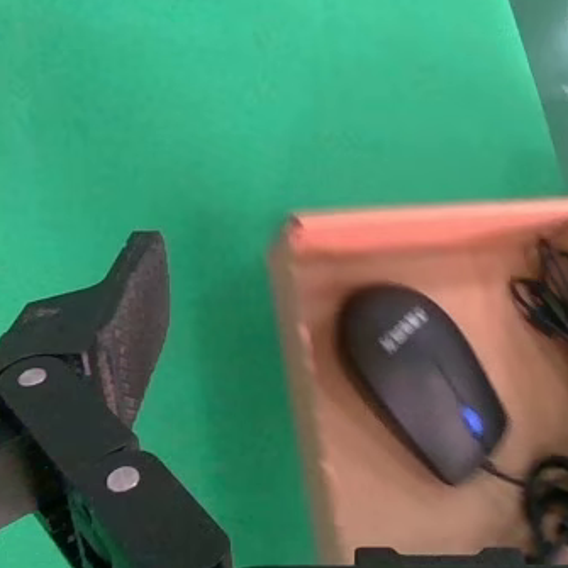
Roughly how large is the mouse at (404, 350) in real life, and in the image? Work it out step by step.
Actual span ~ 10.0 cm
Endpoints: (358, 288), (485, 460)
Span in pixels = sqrt((485 - 358)**2 + (460 - 288)**2) = 214 px
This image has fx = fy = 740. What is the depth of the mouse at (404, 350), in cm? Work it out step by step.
Distance from the camera = focal length * actual span / span in pixels = 740 * 10.0 / 214 = 34.6 cm
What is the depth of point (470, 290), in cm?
40.7
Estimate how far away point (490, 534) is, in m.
0.351
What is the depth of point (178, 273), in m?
0.360
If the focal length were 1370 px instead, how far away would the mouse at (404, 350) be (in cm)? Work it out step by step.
Distance from the camera = focal length * actual span / span in pixels = 1370 * 10.0 / 214 = 64.0 cm
